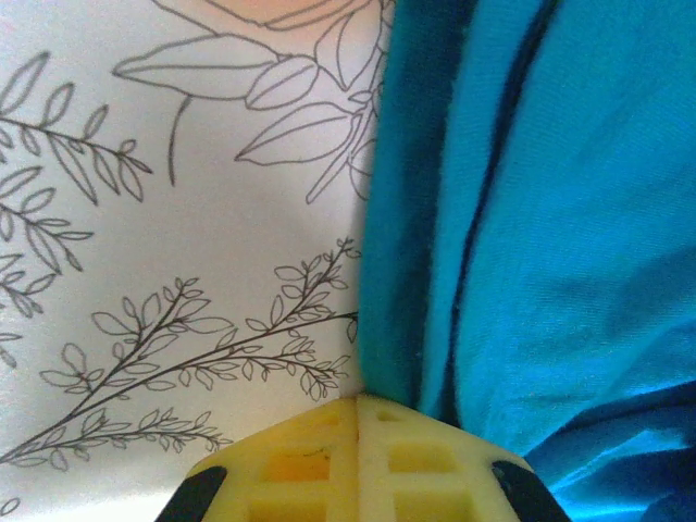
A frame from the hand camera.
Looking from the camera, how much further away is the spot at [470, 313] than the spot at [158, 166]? 2.7 cm
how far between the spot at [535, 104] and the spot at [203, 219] 5.6 cm
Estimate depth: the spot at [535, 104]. 7.0 cm
